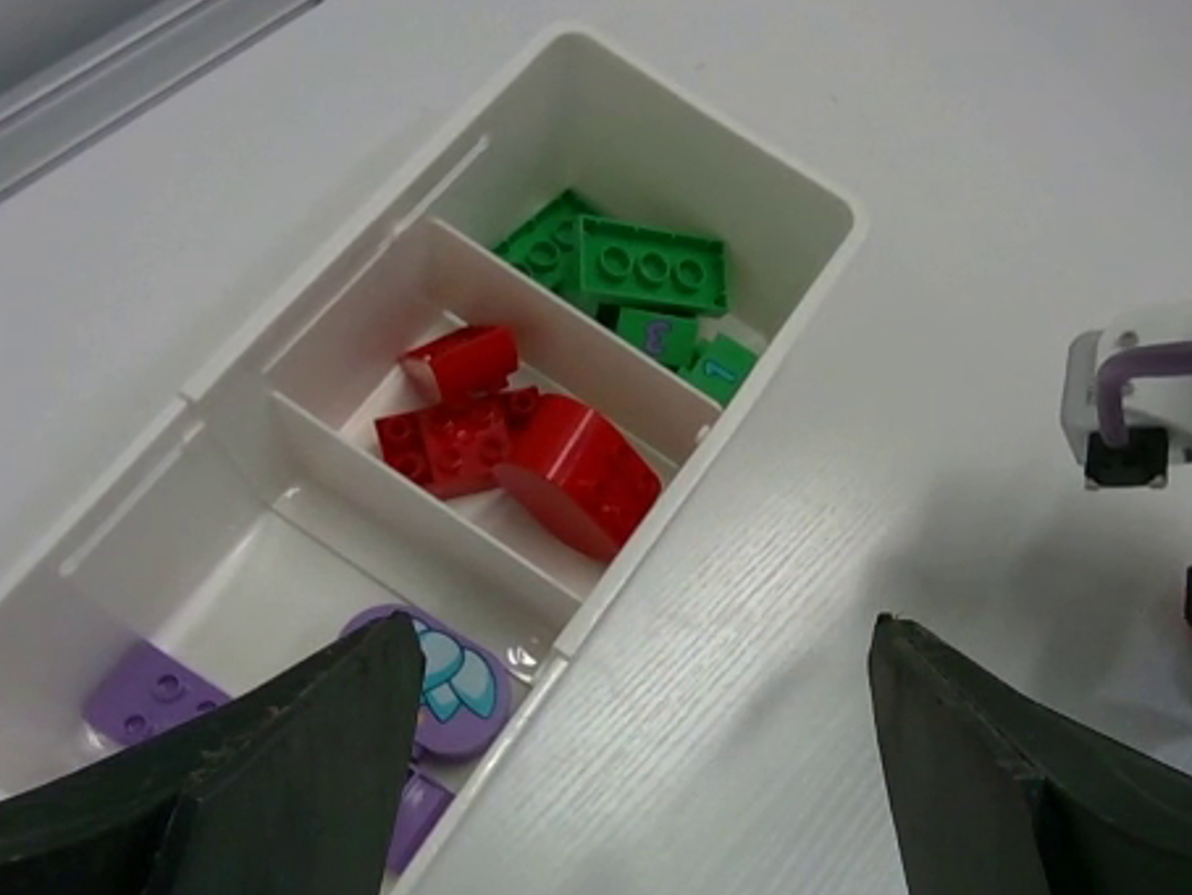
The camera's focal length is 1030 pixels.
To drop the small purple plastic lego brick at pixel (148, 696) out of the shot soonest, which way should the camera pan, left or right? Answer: Right
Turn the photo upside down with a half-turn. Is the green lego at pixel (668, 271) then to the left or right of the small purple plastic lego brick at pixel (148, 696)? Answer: Left
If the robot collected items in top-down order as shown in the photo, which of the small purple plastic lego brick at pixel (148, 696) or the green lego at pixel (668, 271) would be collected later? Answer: The small purple plastic lego brick
